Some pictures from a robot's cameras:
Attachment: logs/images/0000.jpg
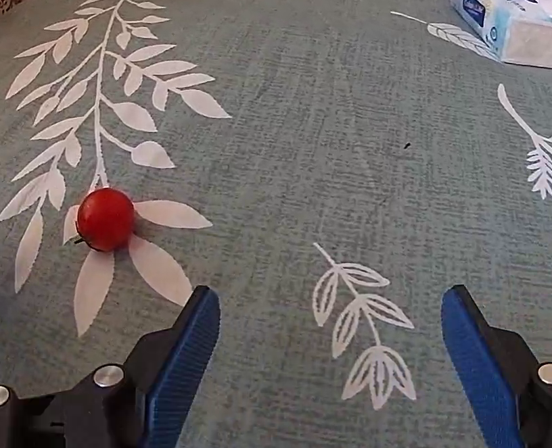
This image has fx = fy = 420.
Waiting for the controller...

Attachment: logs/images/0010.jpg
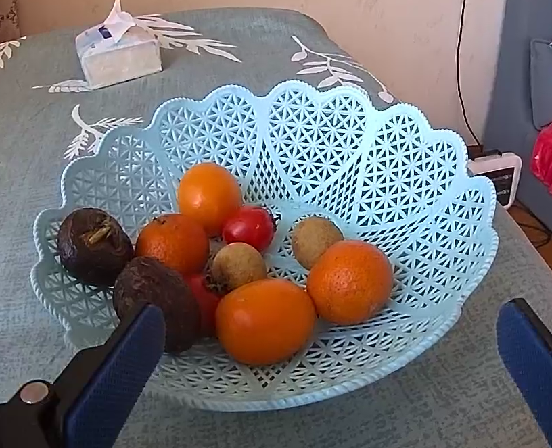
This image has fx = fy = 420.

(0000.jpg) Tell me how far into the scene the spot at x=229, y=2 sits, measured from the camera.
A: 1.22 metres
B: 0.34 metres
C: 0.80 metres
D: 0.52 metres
B
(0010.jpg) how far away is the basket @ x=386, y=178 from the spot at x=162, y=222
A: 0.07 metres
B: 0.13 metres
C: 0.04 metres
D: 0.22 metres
B
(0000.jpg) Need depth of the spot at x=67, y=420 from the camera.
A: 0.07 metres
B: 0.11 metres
A
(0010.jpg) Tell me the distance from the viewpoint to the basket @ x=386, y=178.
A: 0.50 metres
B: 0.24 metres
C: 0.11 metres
B
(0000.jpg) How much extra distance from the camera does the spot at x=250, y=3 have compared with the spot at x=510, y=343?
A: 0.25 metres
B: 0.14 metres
A
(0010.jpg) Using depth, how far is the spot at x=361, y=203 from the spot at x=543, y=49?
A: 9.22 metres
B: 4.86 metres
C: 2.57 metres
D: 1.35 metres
D
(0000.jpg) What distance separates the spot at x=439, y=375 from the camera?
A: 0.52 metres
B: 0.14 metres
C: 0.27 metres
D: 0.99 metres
B
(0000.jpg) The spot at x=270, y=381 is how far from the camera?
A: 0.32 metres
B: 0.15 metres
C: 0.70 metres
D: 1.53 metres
B
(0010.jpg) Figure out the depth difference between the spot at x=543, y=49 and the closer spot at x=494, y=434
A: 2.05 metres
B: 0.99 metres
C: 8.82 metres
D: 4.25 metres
B
